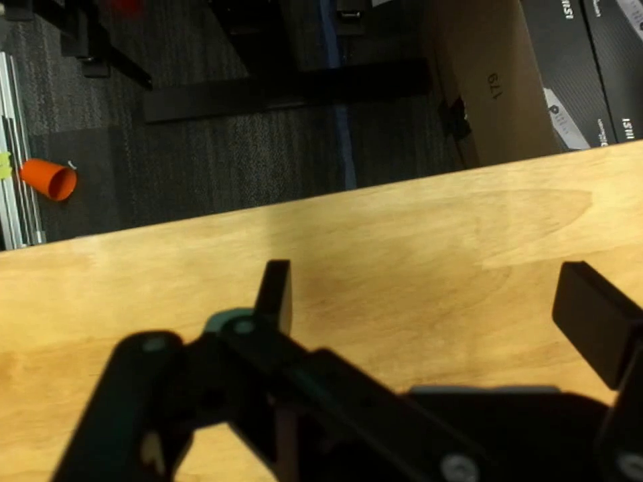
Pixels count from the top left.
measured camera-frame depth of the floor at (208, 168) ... 105.7 centimetres
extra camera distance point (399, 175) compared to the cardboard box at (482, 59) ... 30.3 centimetres
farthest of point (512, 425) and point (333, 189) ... point (333, 189)
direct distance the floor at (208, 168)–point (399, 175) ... 40.6 centimetres
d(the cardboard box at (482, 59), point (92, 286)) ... 62.8 centimetres
